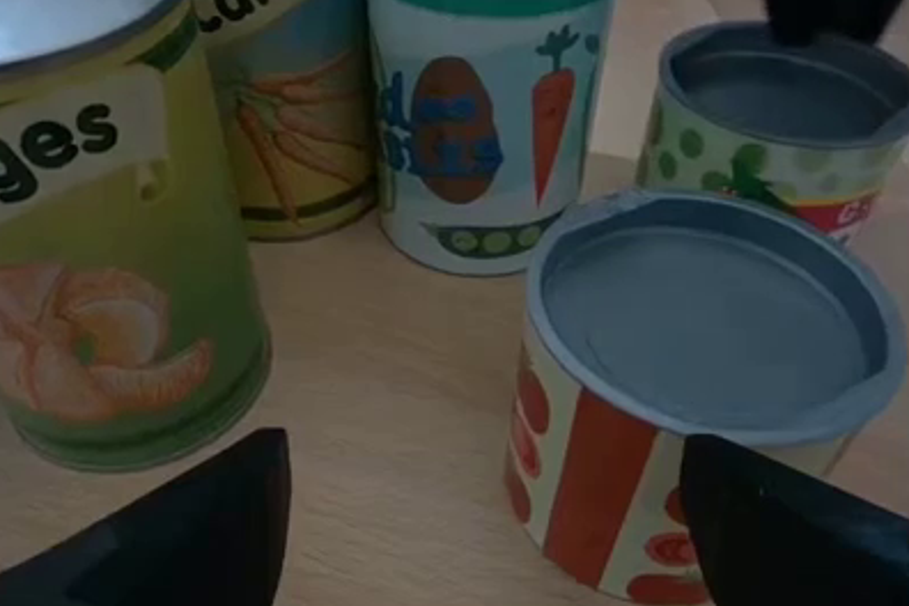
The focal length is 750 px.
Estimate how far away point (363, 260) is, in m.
0.229
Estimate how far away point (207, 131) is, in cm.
13.9
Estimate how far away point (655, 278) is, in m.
0.144
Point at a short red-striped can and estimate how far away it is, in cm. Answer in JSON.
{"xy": [705, 386], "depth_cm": 12.4}
